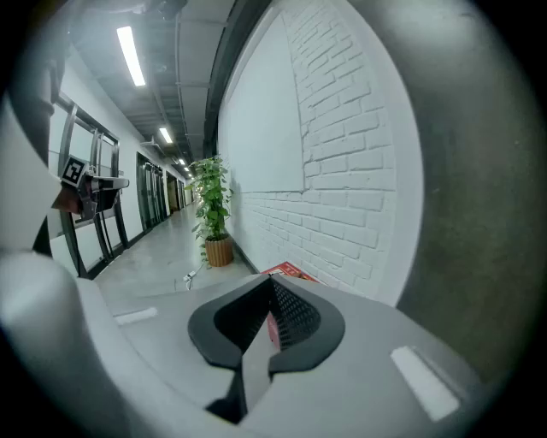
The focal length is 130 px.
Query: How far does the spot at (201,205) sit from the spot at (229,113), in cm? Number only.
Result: 146.8
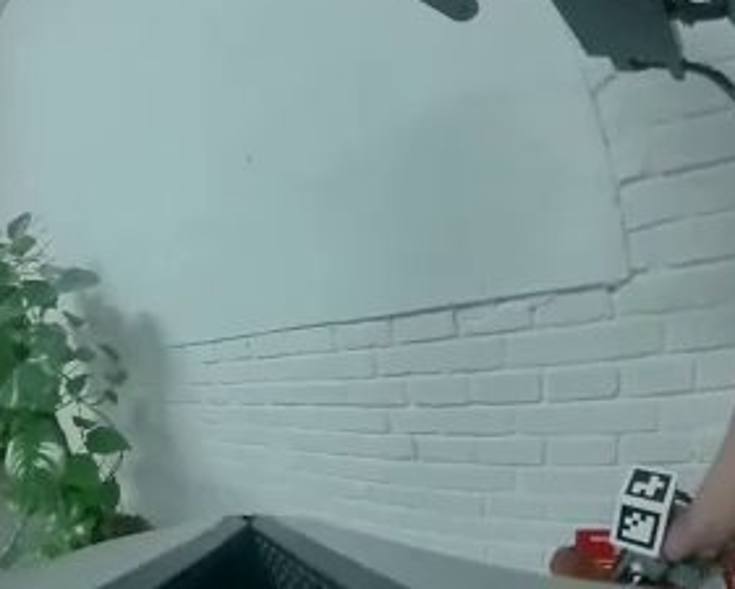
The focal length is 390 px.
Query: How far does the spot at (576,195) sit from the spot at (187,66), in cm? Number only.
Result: 78.3
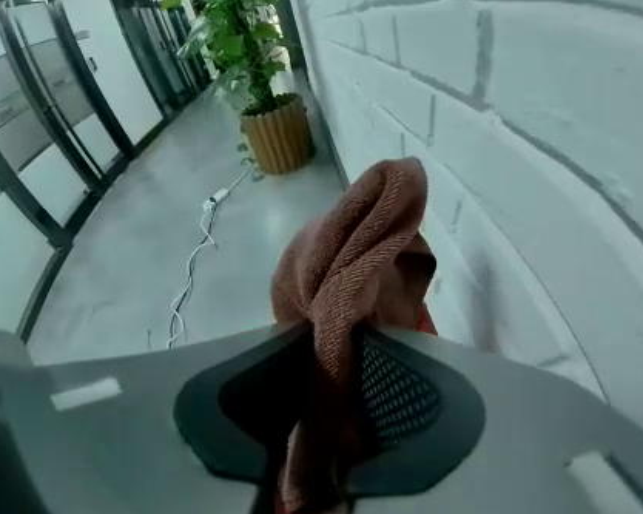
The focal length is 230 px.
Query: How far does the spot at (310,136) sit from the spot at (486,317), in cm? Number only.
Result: 139.1
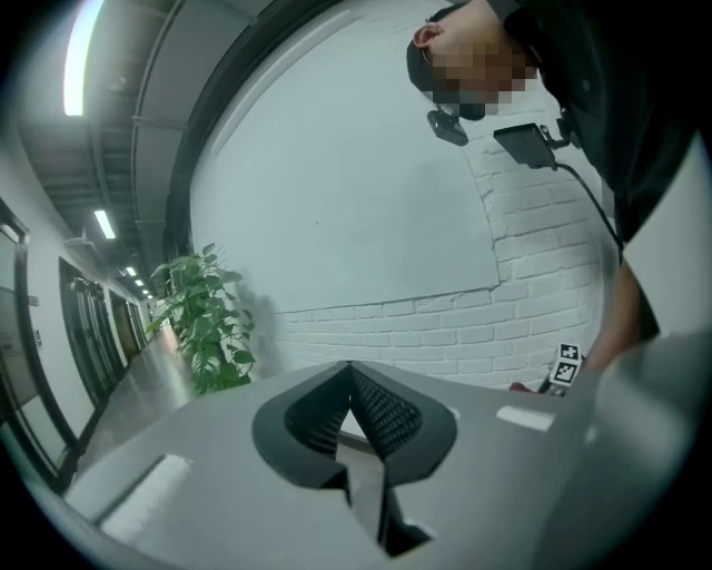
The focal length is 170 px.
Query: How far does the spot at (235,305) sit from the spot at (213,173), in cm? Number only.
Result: 130.4
